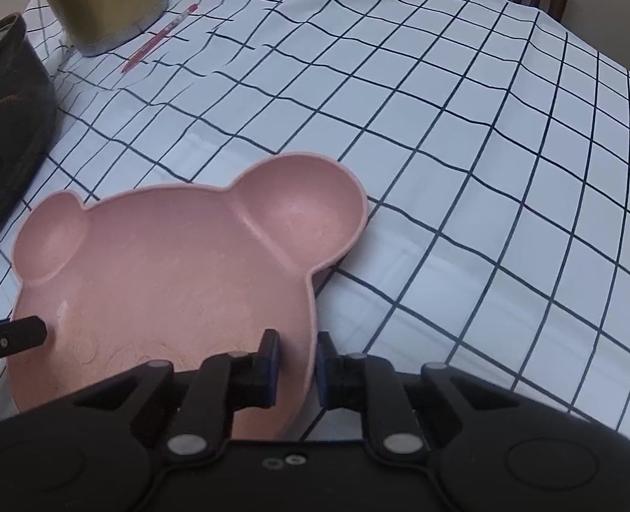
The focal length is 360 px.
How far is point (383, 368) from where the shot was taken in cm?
9.3

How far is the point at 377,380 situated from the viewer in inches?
3.38

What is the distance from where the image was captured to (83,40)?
33.8 centimetres

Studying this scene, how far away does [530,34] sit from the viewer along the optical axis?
26.3 centimetres

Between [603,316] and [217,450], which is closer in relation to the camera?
[217,450]

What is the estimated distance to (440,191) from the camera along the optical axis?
0.208m

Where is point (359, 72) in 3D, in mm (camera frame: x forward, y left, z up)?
(261, -36, 143)

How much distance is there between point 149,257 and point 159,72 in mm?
221

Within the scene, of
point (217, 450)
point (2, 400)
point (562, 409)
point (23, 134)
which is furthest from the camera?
point (23, 134)

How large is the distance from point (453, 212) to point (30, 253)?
28.3cm

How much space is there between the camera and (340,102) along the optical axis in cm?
24.8

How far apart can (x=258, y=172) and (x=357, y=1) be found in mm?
260

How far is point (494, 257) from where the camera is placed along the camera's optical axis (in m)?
0.187

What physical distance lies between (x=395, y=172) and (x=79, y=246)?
210 mm

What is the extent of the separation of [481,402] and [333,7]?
35.8cm

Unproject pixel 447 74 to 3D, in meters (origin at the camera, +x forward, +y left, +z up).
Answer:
(0.251, -0.106, 0.143)

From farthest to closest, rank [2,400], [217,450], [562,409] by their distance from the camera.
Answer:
[2,400], [562,409], [217,450]

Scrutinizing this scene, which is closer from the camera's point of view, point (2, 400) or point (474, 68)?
point (2, 400)

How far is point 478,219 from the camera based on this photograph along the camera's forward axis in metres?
0.197

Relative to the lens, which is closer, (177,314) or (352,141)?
(177,314)

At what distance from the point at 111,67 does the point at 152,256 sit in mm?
294

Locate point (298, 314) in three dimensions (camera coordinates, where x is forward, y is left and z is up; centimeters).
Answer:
(15.5, 0.7, -2.5)

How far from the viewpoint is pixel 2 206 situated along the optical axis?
0.241 meters
